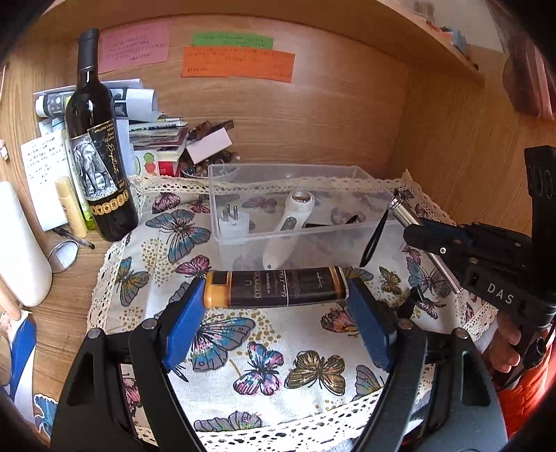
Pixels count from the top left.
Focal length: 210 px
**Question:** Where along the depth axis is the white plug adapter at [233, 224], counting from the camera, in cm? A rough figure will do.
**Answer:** 25 cm.

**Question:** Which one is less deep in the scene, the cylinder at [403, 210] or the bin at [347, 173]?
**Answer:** The cylinder.

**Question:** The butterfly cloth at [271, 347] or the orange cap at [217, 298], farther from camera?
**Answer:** The butterfly cloth.

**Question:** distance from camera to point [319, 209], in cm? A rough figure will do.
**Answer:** 35 cm.

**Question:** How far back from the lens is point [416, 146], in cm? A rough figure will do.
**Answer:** 42 cm.

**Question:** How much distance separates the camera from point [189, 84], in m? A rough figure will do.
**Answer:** 0.30 m.

